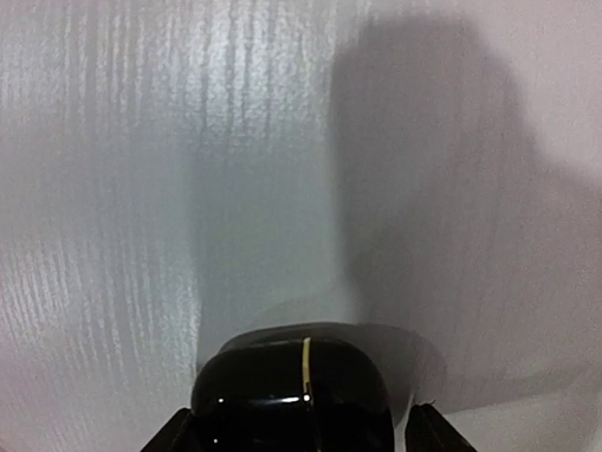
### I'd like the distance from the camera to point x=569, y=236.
82 mm

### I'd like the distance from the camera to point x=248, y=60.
75 mm

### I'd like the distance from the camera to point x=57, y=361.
104 mm

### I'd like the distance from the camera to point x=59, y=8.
72 mm

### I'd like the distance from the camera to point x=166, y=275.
91 mm

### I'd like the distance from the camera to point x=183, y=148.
81 mm

